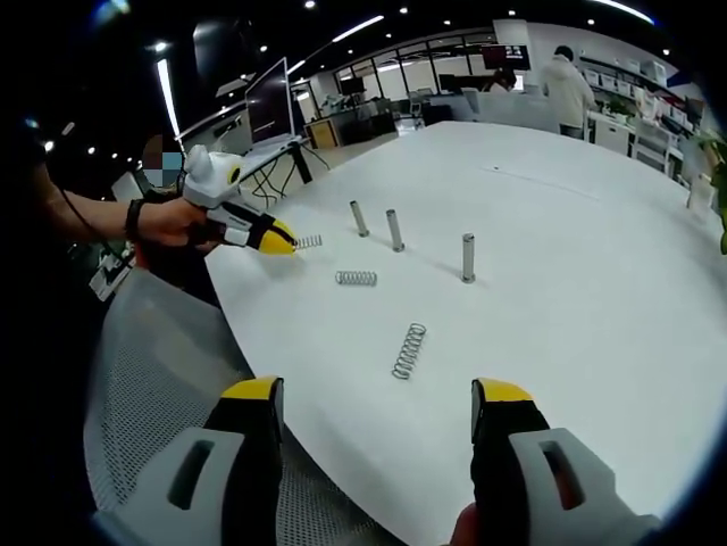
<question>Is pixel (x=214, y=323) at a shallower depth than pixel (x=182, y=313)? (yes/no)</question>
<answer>no</answer>
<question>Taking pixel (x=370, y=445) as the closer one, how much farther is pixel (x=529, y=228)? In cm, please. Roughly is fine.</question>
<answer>13 cm</answer>
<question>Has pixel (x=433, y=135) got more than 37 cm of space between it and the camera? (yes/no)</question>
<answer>yes</answer>
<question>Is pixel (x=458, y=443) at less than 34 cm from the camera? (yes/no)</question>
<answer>yes</answer>
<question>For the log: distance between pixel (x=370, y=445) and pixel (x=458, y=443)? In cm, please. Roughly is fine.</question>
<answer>7 cm</answer>
